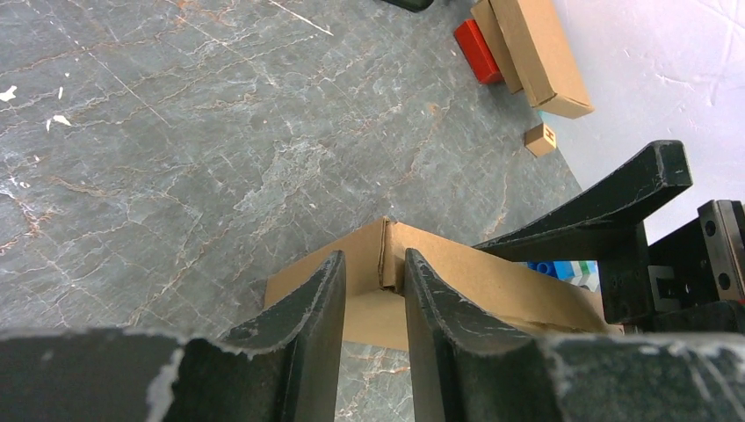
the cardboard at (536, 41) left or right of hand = right
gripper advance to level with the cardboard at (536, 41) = 36.9 cm
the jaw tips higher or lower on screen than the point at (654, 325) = higher
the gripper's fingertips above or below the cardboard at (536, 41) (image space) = below
